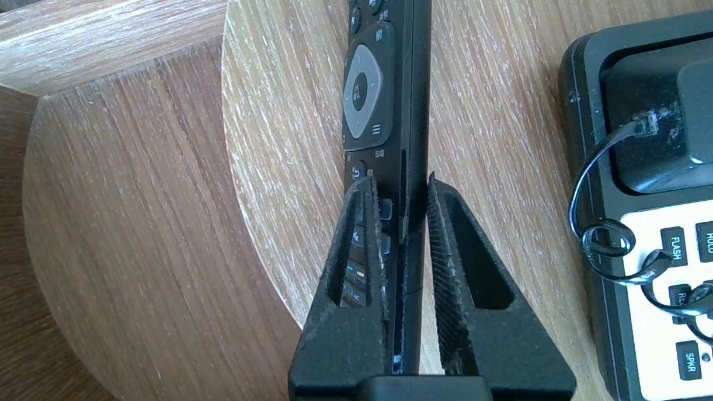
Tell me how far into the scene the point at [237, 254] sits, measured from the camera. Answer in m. Depth: 0.26 meters.
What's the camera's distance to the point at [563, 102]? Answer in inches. Estimated at 6 inches.
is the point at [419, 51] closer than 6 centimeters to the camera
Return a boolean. False
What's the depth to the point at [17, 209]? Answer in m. That's 0.25 meters.
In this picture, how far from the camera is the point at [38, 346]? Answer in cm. 24 centimeters from the camera.
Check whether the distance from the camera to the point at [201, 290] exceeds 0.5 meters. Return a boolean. False
